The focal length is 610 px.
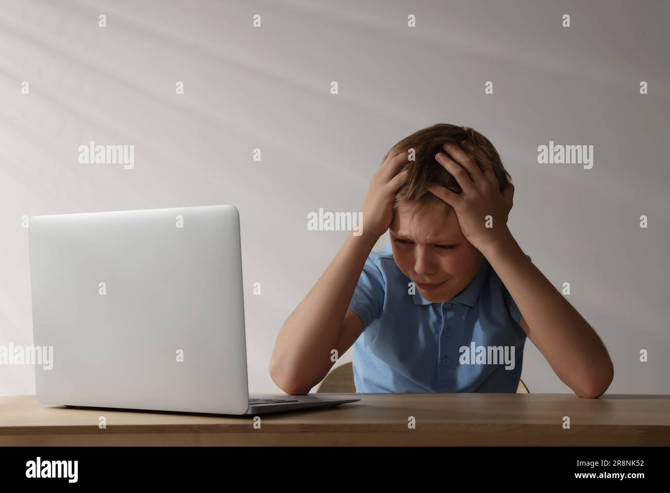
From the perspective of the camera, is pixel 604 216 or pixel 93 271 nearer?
pixel 93 271

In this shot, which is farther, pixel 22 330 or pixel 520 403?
pixel 22 330

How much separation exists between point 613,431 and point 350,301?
1.77 ft

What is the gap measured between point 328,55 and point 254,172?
0.56 meters

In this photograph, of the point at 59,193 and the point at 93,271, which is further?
the point at 59,193

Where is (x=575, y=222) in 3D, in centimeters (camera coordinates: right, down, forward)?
(92, -9, 235)

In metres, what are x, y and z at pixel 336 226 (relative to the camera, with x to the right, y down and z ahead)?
(0.01, -0.08, 2.49)

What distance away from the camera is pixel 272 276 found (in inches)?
97.8

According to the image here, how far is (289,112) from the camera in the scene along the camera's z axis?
2506mm

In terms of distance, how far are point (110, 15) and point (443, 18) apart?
1.40 metres

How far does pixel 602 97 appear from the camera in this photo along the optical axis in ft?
7.75

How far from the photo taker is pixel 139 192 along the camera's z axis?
8.44 ft

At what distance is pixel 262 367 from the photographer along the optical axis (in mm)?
2516

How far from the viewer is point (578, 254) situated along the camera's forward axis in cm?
235

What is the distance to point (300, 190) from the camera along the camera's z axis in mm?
2479

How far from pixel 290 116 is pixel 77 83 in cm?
94

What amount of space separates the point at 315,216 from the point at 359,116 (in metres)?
0.44

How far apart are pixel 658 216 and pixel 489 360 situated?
146cm

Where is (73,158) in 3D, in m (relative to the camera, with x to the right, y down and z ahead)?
(-1.11, -0.37, 2.61)

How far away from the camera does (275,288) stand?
248cm

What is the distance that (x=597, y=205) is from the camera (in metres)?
2.34
